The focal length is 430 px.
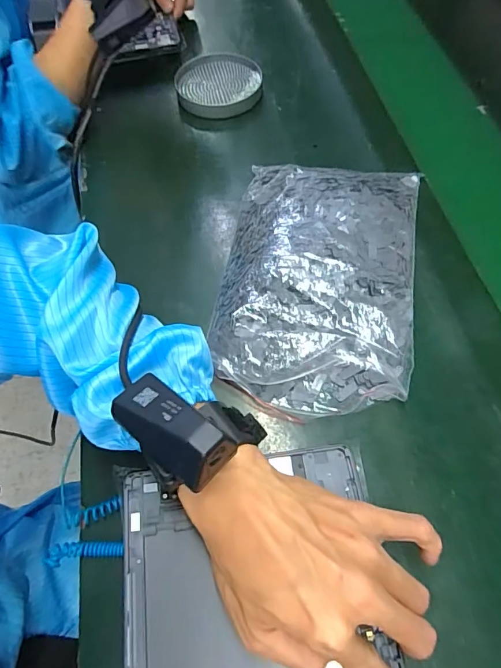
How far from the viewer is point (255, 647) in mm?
228

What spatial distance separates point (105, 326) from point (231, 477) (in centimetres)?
12.7

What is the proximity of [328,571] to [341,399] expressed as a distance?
0.169 meters

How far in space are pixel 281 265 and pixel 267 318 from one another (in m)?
0.055

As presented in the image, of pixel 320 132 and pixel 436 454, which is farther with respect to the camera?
pixel 320 132

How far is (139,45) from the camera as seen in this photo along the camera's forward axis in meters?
0.601

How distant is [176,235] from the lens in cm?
80.8

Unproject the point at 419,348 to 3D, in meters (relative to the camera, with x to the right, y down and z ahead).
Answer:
(0.153, 0.013, 0.384)

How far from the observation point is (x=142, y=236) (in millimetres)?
804

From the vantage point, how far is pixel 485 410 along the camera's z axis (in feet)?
1.176

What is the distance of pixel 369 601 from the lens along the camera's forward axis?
0.211 metres

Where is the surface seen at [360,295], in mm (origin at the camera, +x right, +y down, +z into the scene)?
(101, -35, 391)

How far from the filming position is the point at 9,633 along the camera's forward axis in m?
0.309

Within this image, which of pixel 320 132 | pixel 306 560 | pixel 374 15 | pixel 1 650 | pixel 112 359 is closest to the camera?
pixel 306 560

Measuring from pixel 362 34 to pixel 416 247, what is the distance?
0.446 meters

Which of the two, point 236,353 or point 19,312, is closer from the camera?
point 19,312

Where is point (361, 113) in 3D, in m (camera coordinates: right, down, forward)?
(0.138, -0.276, 0.533)

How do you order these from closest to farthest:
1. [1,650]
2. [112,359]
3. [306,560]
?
[306,560], [112,359], [1,650]

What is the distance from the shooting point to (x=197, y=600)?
29.5 centimetres

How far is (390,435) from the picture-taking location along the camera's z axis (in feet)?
1.155

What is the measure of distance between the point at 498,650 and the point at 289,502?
0.609 feet

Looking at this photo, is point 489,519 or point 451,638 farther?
point 489,519

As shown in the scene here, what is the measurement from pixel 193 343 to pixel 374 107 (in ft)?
1.382
